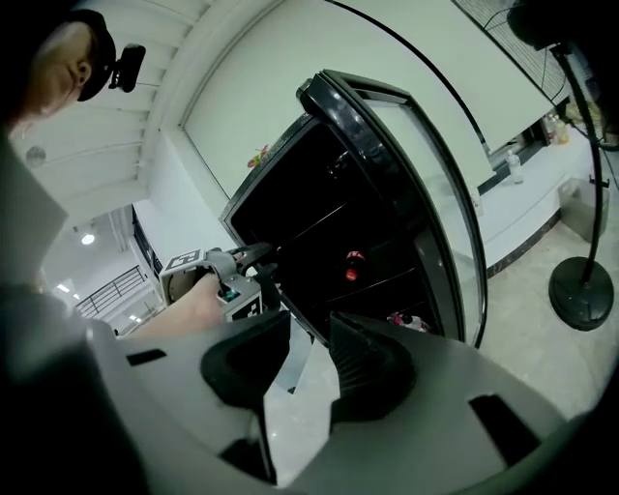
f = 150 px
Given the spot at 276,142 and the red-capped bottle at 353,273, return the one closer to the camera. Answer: The spot at 276,142 is closer to the camera.
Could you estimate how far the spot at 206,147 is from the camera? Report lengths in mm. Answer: 1045 mm from the camera.
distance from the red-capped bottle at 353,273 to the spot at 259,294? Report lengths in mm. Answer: 292 mm
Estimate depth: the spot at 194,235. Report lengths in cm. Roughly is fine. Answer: Its depth is about 124 cm.
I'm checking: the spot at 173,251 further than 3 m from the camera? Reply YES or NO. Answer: NO
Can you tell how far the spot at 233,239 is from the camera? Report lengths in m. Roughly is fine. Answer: Roughly 0.38 m from the viewpoint.
